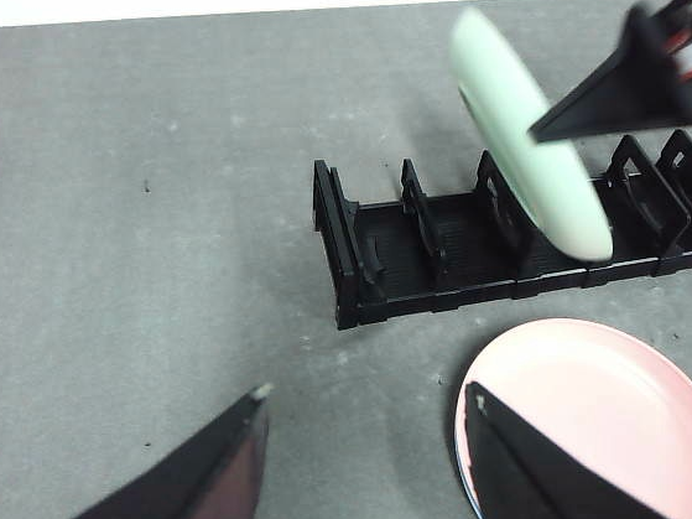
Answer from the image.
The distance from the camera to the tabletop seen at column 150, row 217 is 51.8 cm.
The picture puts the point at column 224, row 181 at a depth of 55.0 cm.
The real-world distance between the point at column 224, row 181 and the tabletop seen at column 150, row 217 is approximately 7.7 cm.
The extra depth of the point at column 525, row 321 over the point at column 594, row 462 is 7.4 cm.
